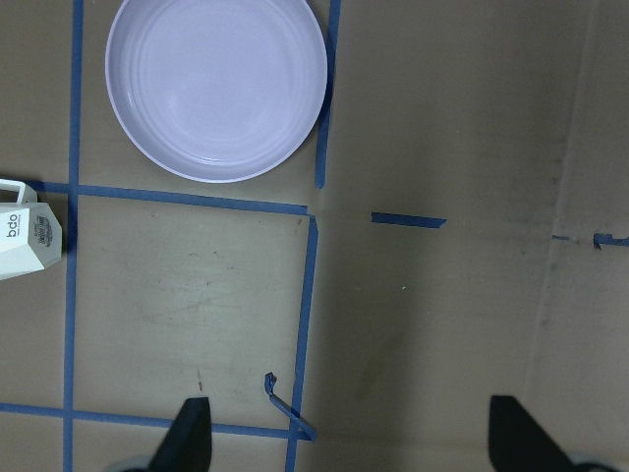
Q1. In the tool frame, what's the up-or-down component of the offset to the plate located at [217, 81] from the tool axis? Answer in a sentence.
A1. To bring the jaws onto the plate located at [217, 81] vertically in the wrist view, the gripper should travel 17.6 cm up.

Q2. You're trying to reach the plate located at [217, 81]. Move left or right? Answer in a sentence.
A2. In this image, the plate located at [217, 81] sits on the gripper's left.

